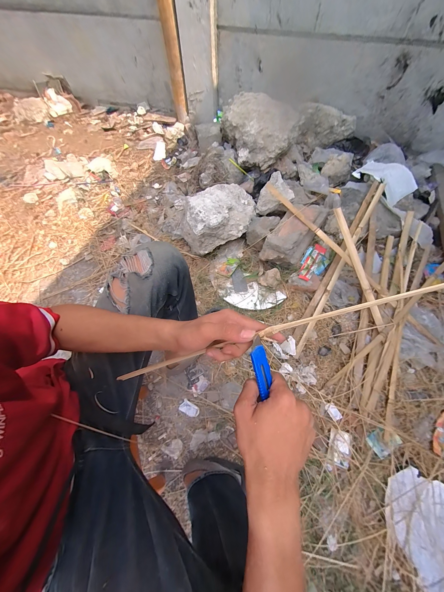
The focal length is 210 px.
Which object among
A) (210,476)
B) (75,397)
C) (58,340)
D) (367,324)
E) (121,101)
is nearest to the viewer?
(58,340)

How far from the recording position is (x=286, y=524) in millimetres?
208

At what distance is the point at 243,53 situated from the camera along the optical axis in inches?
41.70

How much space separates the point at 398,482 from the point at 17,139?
7.691 ft

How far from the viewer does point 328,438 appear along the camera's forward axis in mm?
667

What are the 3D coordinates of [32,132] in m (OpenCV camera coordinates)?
(-1.159, -1.005, 1.279)

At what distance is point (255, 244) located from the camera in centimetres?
92.1

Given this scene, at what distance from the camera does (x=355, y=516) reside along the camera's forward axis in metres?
0.594

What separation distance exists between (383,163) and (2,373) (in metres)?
1.540

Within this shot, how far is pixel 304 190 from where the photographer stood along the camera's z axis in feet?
3.417

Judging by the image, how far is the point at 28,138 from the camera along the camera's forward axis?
121.8 centimetres

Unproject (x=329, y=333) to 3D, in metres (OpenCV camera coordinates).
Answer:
(0.425, 0.146, 0.821)

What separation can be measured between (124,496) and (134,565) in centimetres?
9.1

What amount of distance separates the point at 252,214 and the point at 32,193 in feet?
3.775

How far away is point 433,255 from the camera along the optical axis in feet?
2.981

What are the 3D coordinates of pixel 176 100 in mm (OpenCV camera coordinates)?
(-276, -1198, 1277)

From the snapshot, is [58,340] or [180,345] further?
[58,340]

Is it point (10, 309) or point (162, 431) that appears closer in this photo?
point (10, 309)

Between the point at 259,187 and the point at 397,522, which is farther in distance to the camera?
the point at 259,187

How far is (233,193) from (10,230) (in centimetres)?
109.4

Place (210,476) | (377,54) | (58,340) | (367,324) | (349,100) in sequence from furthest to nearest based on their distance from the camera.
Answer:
(349,100)
(377,54)
(367,324)
(210,476)
(58,340)

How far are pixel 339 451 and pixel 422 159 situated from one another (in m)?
1.457

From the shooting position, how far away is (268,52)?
1.051 meters
